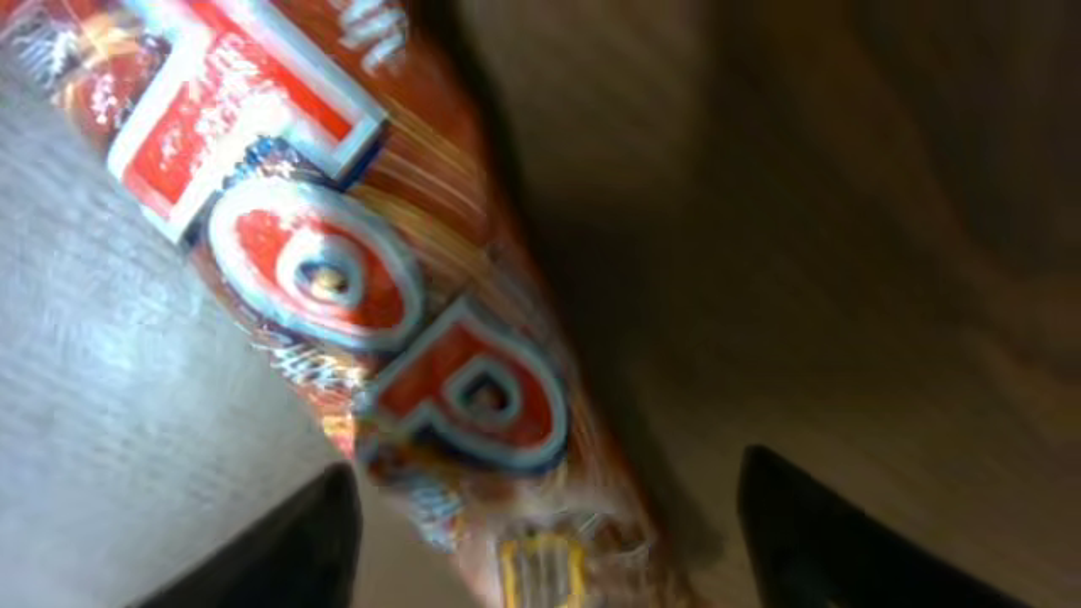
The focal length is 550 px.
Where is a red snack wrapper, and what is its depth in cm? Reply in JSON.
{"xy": [276, 117], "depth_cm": 6.9}
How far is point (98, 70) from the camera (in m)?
0.067
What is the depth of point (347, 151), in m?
0.072
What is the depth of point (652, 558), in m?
0.118
